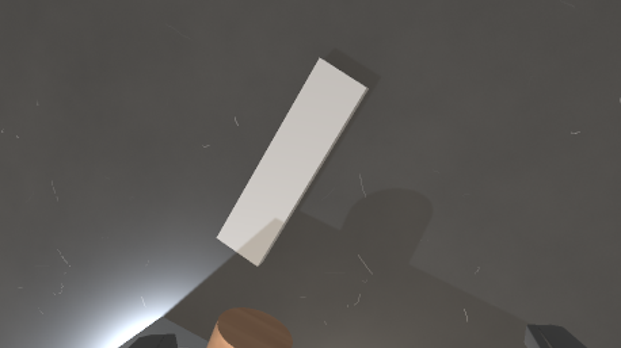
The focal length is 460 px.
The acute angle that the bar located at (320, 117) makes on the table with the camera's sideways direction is 58°.
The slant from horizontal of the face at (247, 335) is 90°.
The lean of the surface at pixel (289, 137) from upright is 90°.
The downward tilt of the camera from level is 72°.
